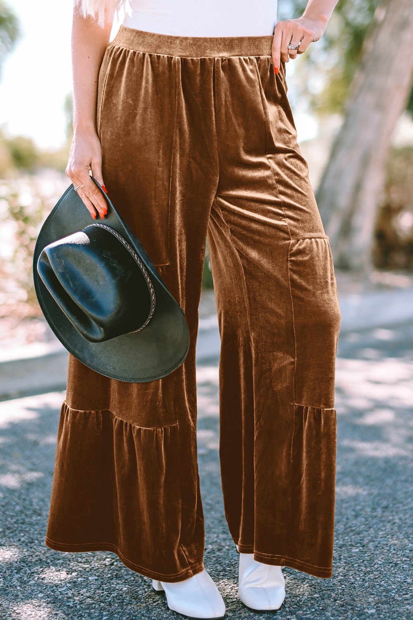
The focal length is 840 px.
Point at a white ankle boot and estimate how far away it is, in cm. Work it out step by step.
Location: (260, 584)
Endpoints: (236, 545), (277, 609)
Size in pixels = √((277 - 236)² + (609 - 545)²) = 76 px
Actual size ≈ 14.7 cm
Depth = focal length · actual size / size in pixels = 840 · 14.7 / 76 = 162.5 cm
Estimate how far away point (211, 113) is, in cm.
152.1
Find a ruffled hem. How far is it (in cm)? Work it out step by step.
Location: (119, 493)
Endpoints: (64, 402), (172, 581)
Size in pixels = √((172 - 64)² + (581 - 402)²) = 209 px
Actual size ≈ 40.4 cm
Depth = focal length · actual size / size in pixels = 840 · 40.4 / 209 = 162.4 cm
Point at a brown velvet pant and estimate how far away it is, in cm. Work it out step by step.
Location: (269, 320)
Endpoints: (201, 569), (213, 37)
Size in pixels = √((213 - 201)² + (569 - 37)²) = 532 px
Actual size ≈ 99.6 cm
Depth = focal length · actual size / size in pixels = 840 · 99.6 / 532 = 157.3 cm
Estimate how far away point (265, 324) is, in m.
1.575
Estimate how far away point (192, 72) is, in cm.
151.6
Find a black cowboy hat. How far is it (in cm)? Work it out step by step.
Location: (107, 294)
Endpoints: (53, 208), (159, 377)
Size in pixels = √((159 - 53)² + (377 - 208)²) = 199 px
Actual size ≈ 35.8 cm
Depth = focal length · actual size / size in pixels = 840 · 35.8 / 199 = 151.1 cm
